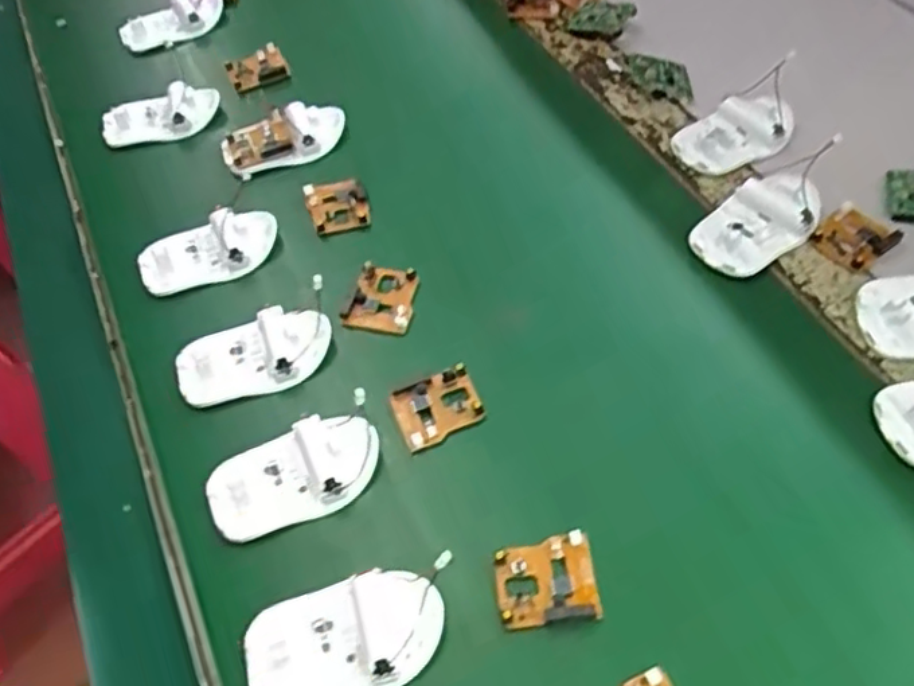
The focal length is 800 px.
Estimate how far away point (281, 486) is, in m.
0.439
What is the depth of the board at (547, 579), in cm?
40.8
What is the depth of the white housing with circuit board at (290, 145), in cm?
63.6
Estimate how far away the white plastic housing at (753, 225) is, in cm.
53.0
